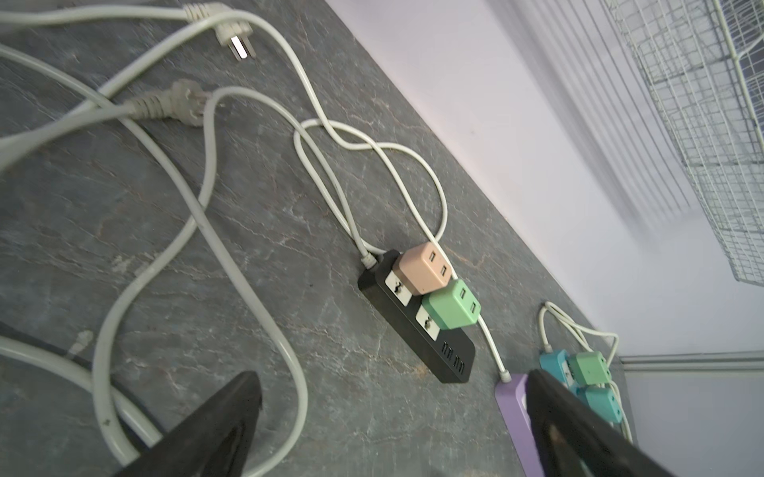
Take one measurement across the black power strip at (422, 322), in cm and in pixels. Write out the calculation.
Real span ≈ 15.9 cm
Edges: (375, 266), (468, 378)
Span in pixels = √((468 − 375)² + (378 − 266)²) = 146 px
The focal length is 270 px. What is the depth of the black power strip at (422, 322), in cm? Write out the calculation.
Distance from the camera = focal length × real span / span in pixels = 270 × 15.9 / 146 = 29.4 cm
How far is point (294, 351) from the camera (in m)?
0.23
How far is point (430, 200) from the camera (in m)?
0.42
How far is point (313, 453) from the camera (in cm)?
21.1
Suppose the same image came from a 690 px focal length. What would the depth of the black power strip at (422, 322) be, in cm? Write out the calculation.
Distance from the camera = focal length × real span / span in pixels = 690 × 15.9 / 146 = 75.1 cm
